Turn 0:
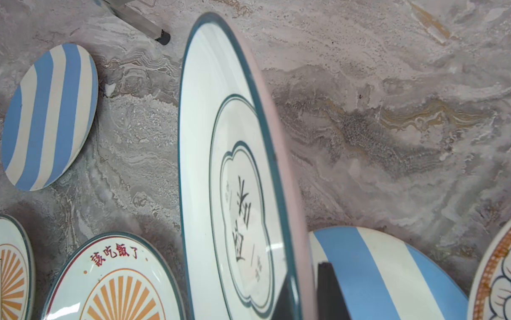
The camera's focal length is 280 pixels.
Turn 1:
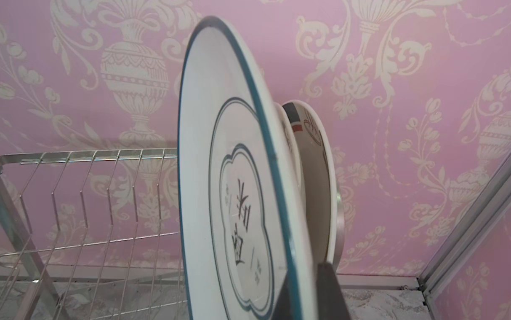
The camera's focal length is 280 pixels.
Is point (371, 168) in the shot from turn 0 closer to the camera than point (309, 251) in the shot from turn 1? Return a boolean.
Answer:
false
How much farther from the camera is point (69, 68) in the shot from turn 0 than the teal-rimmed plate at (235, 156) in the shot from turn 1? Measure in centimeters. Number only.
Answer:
31.0
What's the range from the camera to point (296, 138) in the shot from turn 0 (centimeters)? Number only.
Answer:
27.3
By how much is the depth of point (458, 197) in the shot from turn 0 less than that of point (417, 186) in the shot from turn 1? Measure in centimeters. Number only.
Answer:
28.2
